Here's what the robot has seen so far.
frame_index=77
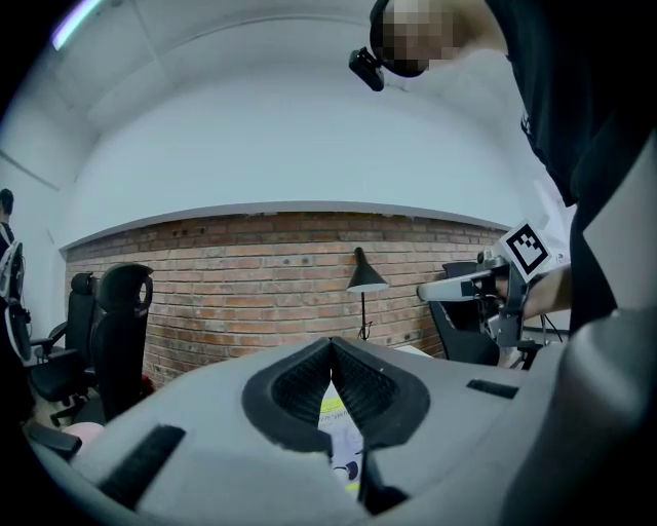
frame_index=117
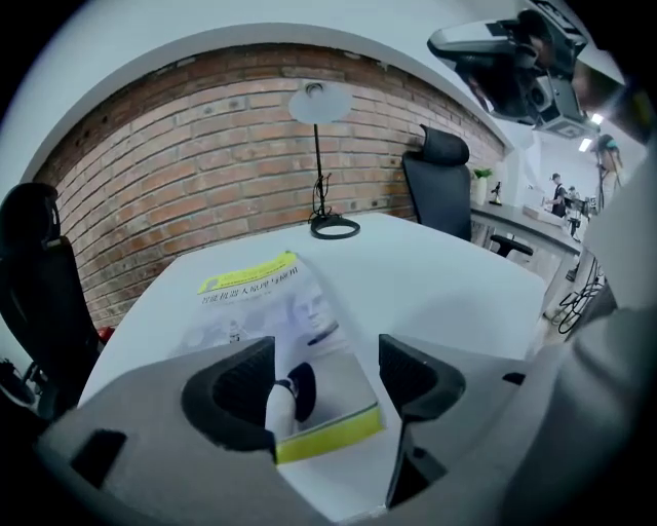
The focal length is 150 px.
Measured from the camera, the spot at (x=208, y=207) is 42.5 cm away.
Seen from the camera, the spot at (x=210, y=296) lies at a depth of 19.9 cm.
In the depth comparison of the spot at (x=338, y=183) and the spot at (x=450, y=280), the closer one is the spot at (x=450, y=280).
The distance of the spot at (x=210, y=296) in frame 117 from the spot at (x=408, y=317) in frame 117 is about 27.4 cm.
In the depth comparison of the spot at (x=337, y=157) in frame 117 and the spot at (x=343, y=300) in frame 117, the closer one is the spot at (x=343, y=300) in frame 117.
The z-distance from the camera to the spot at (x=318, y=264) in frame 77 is 71.4 cm.
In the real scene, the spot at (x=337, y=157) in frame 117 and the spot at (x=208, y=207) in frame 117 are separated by 48.6 cm, point to point.
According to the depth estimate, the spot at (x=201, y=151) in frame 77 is 56.8 cm from the camera.
